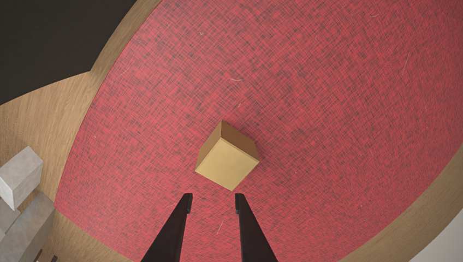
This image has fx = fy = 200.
Operator: Along the approach direction, how far is the block past the fingertips? Use a full sentence.
Robot: Along the tool axis, the block sits beyond the tool tip by 59 mm.
Operator: Starting from the current fingertip position, how should the arm move in the gripper frame to reach the spot at pixel (154, 70)? Use a full sentence.
Robot: Reaching the spot at pixel (154, 70) means the fingers travel 70 mm left, 81 mm up and 107 mm forward.
Operator: Compared with the jaws, is the block on the left or the right? Use a full sentence.
Robot: To center on the block, the arm must translate right.
Operator: I need to know whether the spot at pixel (310, 81) is less than 300 mm from the hand's fingertips. True or false?
Robot: true
Operator: how far forward along the tool axis is the spot at pixel (429, 43) relative to the finger tips
Use a full sentence.
Robot: The gripper's remaining advance to be level with the spot at pixel (429, 43) is 110 mm.
Operator: Camera view: the spot at pixel (429, 43) left or right of the gripper? Use a full sentence.
Robot: To line up with the spot at pixel (429, 43), the gripper must shift right.
